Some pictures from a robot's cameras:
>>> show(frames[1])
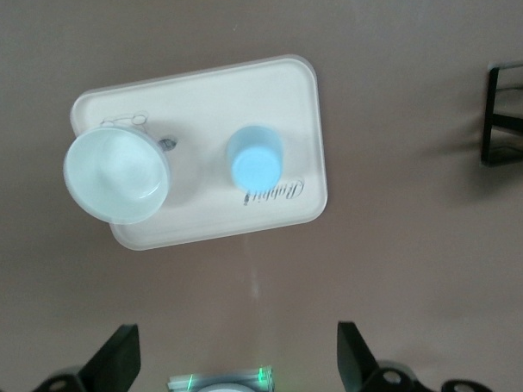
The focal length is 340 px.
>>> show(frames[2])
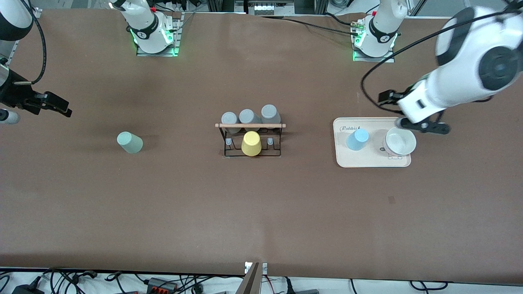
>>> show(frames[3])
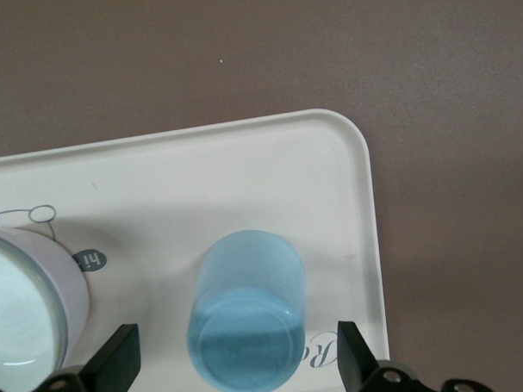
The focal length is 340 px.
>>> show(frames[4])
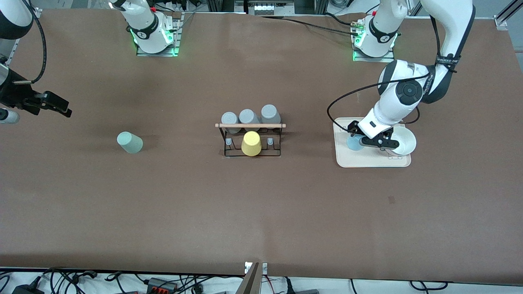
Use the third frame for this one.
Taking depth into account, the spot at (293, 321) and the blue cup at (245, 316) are 2.2 cm apart.
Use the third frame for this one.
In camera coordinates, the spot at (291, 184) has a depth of 22.5 cm.
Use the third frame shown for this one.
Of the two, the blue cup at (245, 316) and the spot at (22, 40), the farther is the spot at (22, 40).
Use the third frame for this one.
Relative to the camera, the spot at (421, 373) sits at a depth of 24.4 cm.
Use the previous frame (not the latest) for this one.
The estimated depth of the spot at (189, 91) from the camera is 22.0 cm.
